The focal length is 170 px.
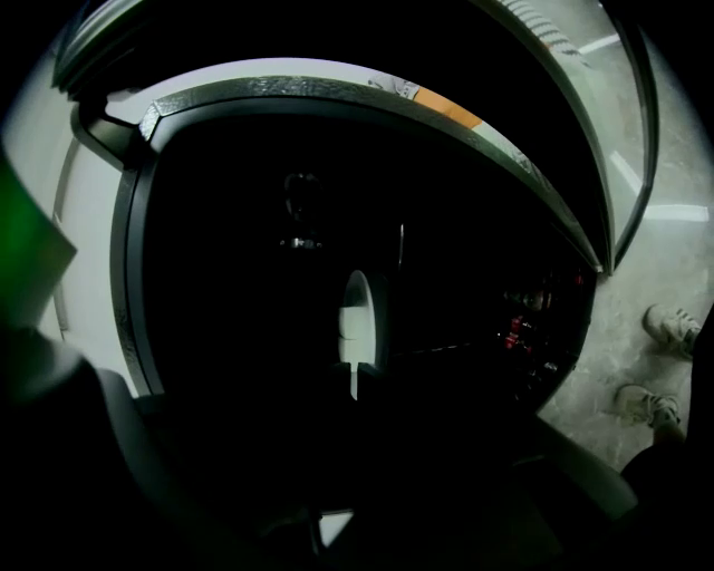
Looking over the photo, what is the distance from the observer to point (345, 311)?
0.594ft
